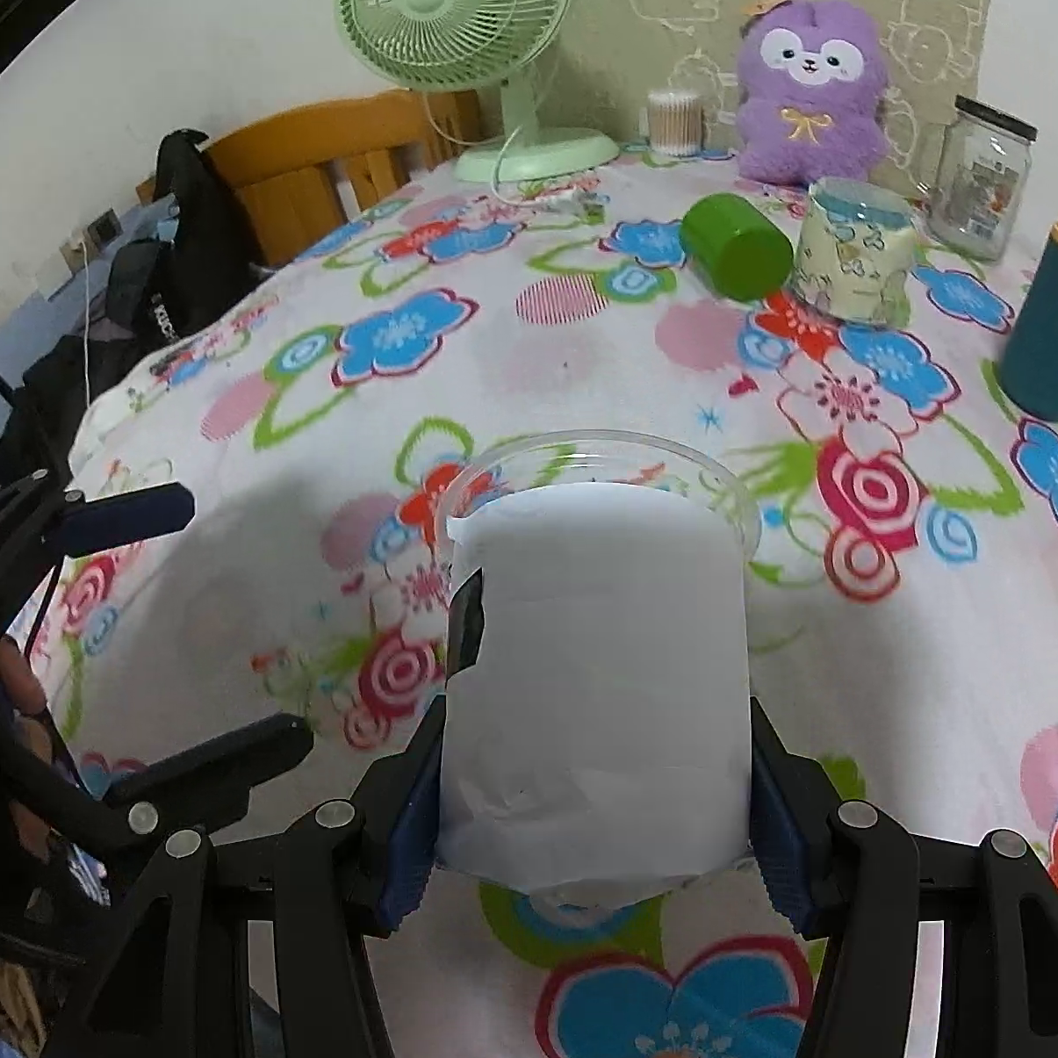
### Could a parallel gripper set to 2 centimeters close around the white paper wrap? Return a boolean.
False

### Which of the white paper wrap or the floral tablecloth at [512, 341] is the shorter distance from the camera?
The white paper wrap

